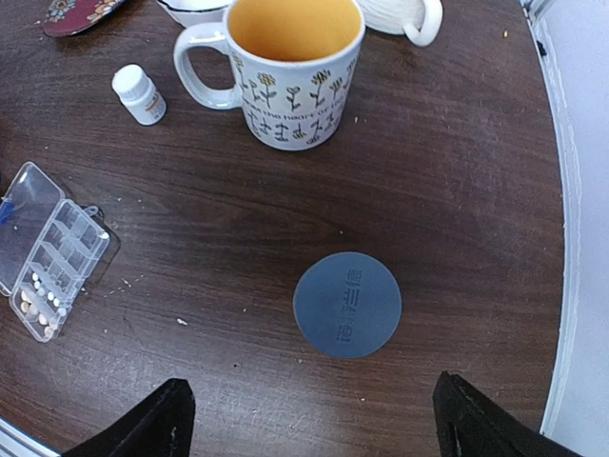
which way to slide the white-capped bottle so it lines up with the gripper, left or right in the photo? Answer: Right
Would the pill box @ (53, 243) be too far away for the gripper fingertips to reach if they can move at most 200 mm in a straight line? Reply YES or NO. Answer: YES
moving the gripper 90 mm forward: do the fingertips end up short of the white-capped bottle? Reply YES or NO. Answer: YES
